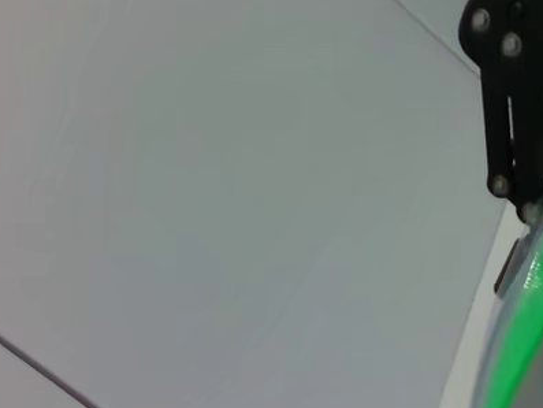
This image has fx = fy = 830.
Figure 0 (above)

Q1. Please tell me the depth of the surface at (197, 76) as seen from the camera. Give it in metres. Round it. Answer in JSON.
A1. {"result_m": 0.46}

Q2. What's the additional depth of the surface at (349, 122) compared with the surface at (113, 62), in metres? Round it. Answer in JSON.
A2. {"result_m": 0.07}

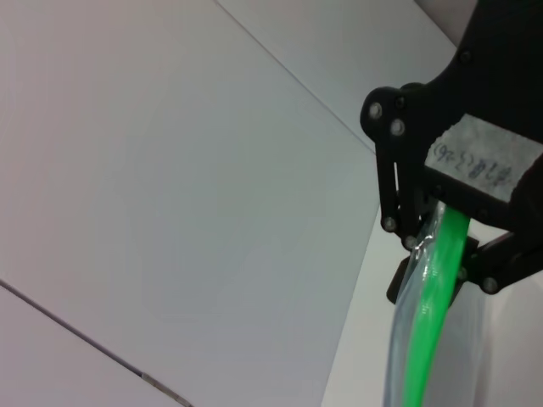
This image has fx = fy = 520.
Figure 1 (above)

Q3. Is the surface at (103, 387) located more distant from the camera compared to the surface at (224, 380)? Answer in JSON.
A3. {"result": false}

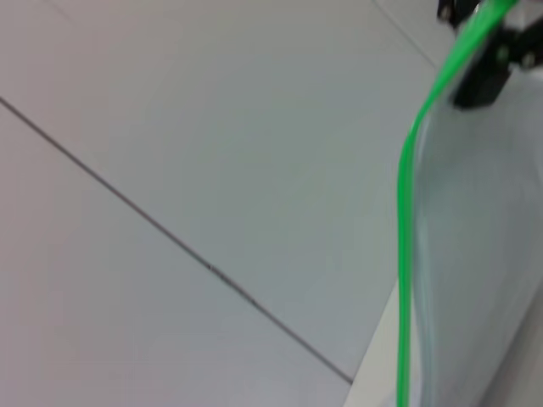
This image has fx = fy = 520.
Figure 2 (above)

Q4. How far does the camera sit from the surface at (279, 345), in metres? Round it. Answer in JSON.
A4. {"result_m": 0.41}

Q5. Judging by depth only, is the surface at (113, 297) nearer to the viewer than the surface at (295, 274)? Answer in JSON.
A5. {"result": true}

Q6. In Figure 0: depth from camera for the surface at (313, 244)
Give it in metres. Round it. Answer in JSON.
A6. {"result_m": 0.48}

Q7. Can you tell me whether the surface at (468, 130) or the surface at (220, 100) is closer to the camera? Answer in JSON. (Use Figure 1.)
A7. {"result": "surface at (468, 130)"}

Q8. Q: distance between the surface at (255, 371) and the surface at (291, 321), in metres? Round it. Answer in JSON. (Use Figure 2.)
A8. {"result_m": 0.05}

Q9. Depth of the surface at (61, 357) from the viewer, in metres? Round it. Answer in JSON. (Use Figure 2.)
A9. {"result_m": 0.34}

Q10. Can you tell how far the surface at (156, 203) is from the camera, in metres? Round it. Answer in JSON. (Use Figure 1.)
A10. {"result_m": 0.42}

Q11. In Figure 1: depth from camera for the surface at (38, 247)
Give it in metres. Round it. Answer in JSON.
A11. {"result_m": 0.36}

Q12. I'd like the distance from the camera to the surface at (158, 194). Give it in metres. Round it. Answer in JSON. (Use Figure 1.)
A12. {"result_m": 0.42}

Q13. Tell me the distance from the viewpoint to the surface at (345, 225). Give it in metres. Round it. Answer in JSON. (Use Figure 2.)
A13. {"result_m": 0.47}

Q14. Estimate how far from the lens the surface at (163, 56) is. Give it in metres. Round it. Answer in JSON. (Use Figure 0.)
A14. {"result_m": 0.45}

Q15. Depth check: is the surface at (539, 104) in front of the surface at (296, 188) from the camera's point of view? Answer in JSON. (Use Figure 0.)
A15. {"result": true}

